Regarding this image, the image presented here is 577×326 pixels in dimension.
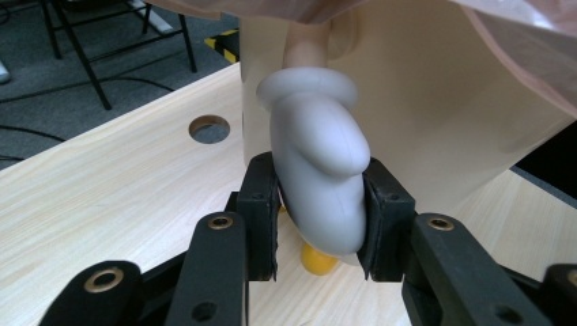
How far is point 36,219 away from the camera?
266mm

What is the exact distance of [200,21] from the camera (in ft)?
5.680

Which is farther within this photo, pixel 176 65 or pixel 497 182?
pixel 176 65

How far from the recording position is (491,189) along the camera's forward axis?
367 millimetres

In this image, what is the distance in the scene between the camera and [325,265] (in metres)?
0.266

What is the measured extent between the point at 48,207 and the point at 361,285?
0.300 m

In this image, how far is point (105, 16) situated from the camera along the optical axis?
1439 millimetres

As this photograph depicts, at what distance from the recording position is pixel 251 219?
0.078m

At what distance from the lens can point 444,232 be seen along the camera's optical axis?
0.221 feet

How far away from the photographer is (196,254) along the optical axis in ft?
0.199

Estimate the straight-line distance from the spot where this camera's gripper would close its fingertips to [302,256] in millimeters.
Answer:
177

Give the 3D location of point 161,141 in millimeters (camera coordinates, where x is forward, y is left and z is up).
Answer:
(341, 147, 25)

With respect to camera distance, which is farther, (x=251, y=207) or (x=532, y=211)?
(x=532, y=211)

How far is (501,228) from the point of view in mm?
333

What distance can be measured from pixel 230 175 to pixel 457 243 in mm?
280

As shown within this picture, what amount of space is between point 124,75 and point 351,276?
1433 mm

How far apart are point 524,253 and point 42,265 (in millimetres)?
465

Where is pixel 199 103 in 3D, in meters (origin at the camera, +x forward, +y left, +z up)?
(0.389, 0.117, 0.079)

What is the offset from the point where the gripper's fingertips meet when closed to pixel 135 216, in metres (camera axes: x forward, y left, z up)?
(0.167, 0.155, -0.043)

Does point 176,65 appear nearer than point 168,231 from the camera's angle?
No

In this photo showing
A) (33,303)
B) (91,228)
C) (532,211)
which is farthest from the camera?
(532,211)

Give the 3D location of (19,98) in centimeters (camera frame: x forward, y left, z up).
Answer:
(117.3, 107.5, 26.1)

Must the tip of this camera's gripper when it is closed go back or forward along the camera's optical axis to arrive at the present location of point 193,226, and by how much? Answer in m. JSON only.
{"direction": "forward", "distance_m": 0.169}

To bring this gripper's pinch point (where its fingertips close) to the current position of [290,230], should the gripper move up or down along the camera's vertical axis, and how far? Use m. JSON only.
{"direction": "down", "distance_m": 0.059}

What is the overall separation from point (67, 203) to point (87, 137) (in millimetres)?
85

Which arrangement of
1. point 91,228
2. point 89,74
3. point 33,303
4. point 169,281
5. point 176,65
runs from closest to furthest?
point 169,281, point 33,303, point 91,228, point 89,74, point 176,65

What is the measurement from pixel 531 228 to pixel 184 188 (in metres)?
0.394
